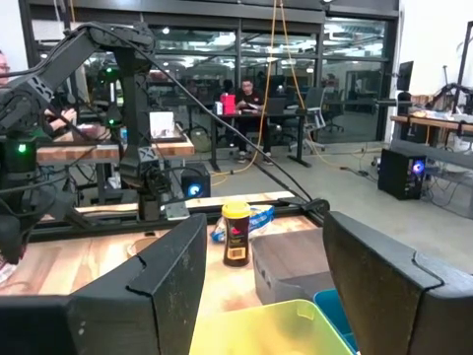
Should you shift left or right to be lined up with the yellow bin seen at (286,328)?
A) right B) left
A
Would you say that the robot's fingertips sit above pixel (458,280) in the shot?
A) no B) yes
B
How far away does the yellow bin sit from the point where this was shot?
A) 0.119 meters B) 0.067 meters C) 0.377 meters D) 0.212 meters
C
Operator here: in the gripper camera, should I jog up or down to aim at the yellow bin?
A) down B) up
A
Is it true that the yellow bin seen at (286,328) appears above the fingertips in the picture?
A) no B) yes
A
